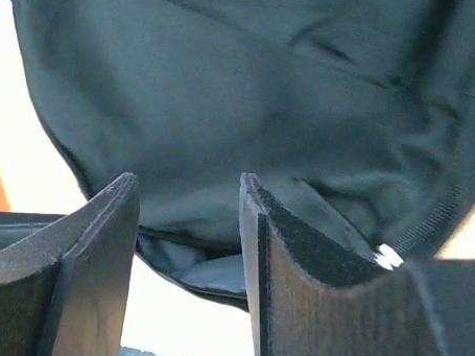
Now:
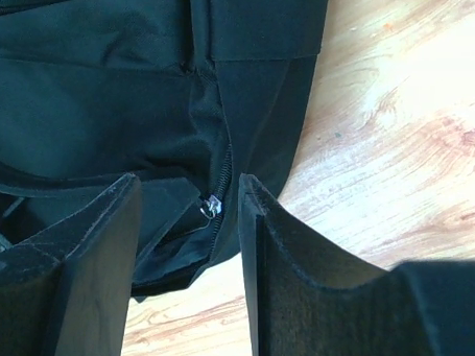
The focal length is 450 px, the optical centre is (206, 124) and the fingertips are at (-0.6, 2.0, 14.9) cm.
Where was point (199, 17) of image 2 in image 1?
[471, 32]
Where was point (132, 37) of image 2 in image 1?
[344, 24]
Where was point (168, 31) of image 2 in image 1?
[402, 33]
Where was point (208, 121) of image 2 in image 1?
[423, 164]
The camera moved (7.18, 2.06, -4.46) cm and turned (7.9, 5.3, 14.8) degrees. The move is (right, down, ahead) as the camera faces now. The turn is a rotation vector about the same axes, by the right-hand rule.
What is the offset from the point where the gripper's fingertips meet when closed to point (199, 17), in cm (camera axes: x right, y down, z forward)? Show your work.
Match in image 1: (471, 32)
Lens distortion: small
With the camera's turn undone = (471, 32) rotated by (-7.9, -5.3, -14.8) degrees = (390, 43)
Disparity in x = 390 - 199 = 191 px
Pixels from centre = 390 - 206 = 184 px
Depth = (focal length * move right - pixels from centre * move ahead) / disparity = (450 * 7.18 - 184 * (-4.46)) / 191 = (3231 - (-820.64)) / 191 = 4051.64 / 191 = 21.2 cm
Right of the camera = (x - centre x) * depth / focal length = (199 - 206) * 21.2 / 450 = -0.3 cm
Down from the camera = (y - centre y) * depth / focal length = (17 - 124) * 21.2 / 450 = -5.0 cm
From the fingertips = (right, down, depth) - fingertips = (-0.3, -5.0, 21.2) - (-0.6, 2.0, 14.9) = (0.3, -7.0, 6.3) cm
Would closing now pinch that exact spot? no
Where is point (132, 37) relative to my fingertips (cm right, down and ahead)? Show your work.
Match in image 1: (344, 24)
Lens distortion: small
With the camera's turn undone = (344, 24) rotated by (-7.9, -5.3, -14.8) degrees = (276, 63)
Disparity in x = 276 - 132 = 144 px
Pixels from centre = 276 - 206 = 70 px
Depth = (focal length * move right - pixels from centre * move ahead) / disparity = (450 * 7.18 - 70 * (-4.46)) / 144 = (3231 - (-312.2)) / 144 = 3543.2 / 144 = 24.6 cm
Right of the camera = (x - centre x) * depth / focal length = (132 - 206) * 24.6 / 450 = -4.0 cm
Down from the camera = (y - centre y) * depth / focal length = (37 - 124) * 24.6 / 450 = -4.8 cm
From the fingertips = (right, down, depth) - fingertips = (-4.0, -4.8, 24.6) - (-0.6, 2.0, 14.9) = (-3.4, -6.8, 9.7) cm
Would closing now pinch that exact spot? no
